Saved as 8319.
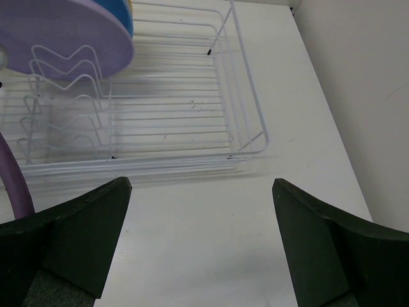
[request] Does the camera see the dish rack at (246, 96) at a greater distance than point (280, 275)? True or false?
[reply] true
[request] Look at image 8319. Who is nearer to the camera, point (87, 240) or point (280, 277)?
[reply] point (87, 240)
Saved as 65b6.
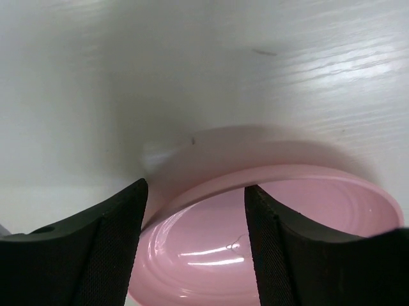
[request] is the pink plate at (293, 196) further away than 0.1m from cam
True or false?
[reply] true
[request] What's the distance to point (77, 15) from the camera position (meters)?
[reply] 0.093
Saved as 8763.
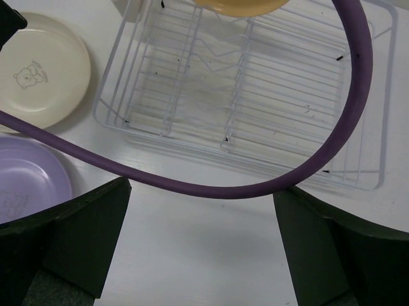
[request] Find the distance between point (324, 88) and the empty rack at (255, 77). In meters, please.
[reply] 0.142
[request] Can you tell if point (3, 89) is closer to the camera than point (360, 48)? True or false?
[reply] false
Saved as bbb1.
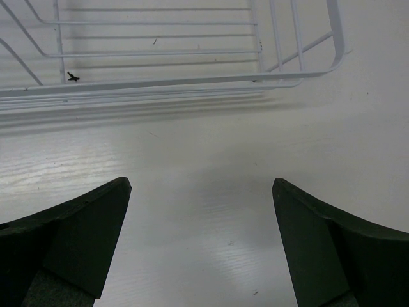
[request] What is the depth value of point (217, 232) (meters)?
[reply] 0.264
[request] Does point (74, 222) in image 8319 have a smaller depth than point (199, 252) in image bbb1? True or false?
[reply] true
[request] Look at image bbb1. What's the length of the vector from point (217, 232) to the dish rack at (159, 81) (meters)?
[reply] 0.174
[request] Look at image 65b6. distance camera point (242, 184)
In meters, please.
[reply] 0.142
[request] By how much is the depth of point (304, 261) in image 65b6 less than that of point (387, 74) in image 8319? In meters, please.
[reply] 0.366
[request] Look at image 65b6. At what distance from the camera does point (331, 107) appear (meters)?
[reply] 0.130
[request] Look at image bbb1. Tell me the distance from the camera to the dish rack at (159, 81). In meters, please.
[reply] 0.151
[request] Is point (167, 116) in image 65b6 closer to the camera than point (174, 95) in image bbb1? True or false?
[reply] true
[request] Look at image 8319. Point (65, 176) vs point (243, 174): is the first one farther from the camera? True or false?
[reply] false
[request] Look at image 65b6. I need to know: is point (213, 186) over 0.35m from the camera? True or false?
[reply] false
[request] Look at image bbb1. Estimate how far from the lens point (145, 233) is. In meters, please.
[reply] 0.249
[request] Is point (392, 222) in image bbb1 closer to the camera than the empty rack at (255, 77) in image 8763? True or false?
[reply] true
